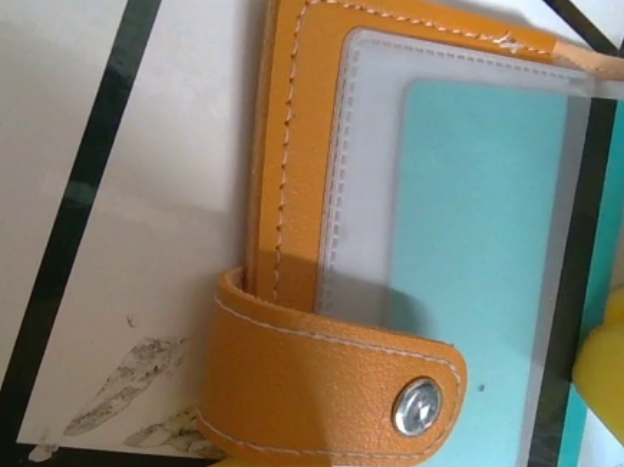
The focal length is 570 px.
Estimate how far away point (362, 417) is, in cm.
8.3
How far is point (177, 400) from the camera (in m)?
0.09
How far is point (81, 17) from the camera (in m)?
0.07
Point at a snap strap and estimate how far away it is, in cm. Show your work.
Position in the image: (323, 384)
Opposite edges: (297, 462), (347, 323)
Apparent size = sqrt((347 - 297)**2 + (462 - 323)**2) = 148 px
Real size ~ 2.1 cm
Depth = focal length * real size / apparent size = 570 * 2.1 / 148 = 8.1 cm
